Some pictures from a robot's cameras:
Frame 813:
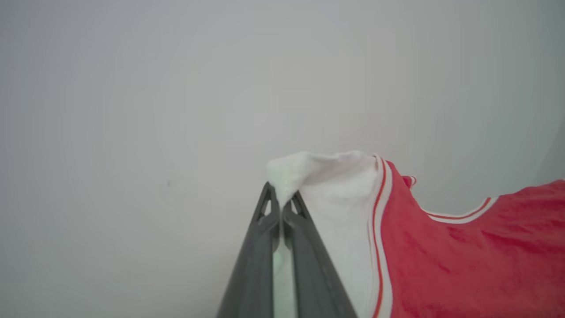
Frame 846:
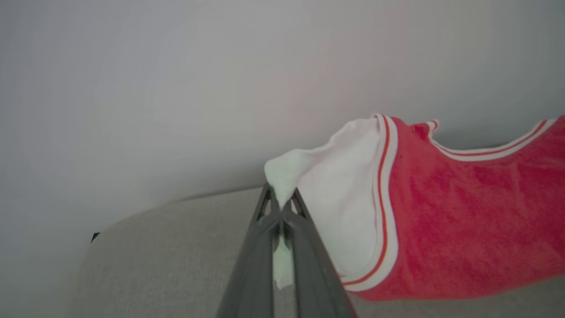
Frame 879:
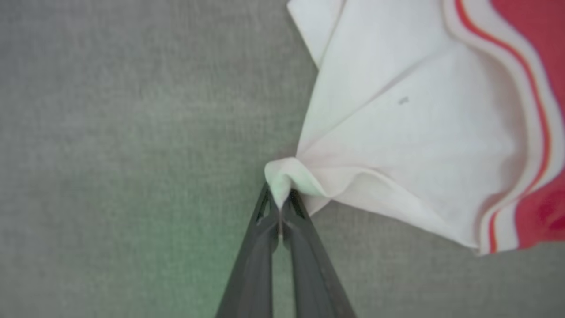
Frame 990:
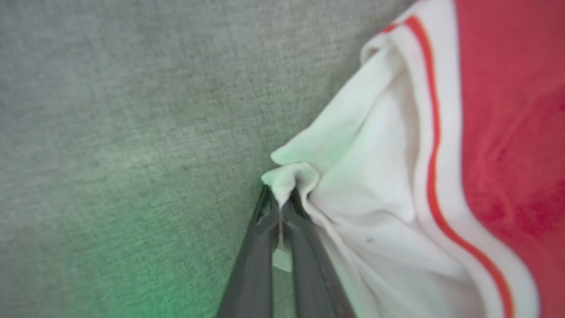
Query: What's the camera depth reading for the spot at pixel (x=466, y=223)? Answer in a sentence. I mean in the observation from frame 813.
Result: Seen from the camera, the spot at pixel (x=466, y=223) lies at a depth of 25.8 cm.
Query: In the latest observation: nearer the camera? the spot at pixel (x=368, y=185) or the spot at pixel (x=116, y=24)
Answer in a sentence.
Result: The spot at pixel (x=368, y=185) and the spot at pixel (x=116, y=24) differ in depth, and the closer of them is the spot at pixel (x=116, y=24).
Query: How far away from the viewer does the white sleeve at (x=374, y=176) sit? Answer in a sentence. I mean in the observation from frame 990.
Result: The distance between the lens and the white sleeve at (x=374, y=176) is 8.8 cm.
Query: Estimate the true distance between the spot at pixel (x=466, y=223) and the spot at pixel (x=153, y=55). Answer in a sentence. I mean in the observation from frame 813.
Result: The distance separating the spot at pixel (x=466, y=223) and the spot at pixel (x=153, y=55) is roughly 45.0 cm.
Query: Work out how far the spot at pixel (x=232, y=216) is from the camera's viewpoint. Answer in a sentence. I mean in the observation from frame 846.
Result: In camera coordinates, the spot at pixel (x=232, y=216) has a depth of 30.5 cm.
